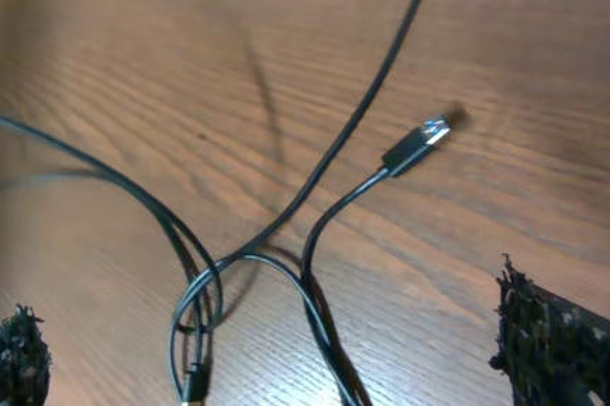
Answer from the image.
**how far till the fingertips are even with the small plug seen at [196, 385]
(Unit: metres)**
Looks like 0.138 m.

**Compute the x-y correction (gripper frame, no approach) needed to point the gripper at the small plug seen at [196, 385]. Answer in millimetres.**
The gripper should go 39 mm left and 174 mm down.

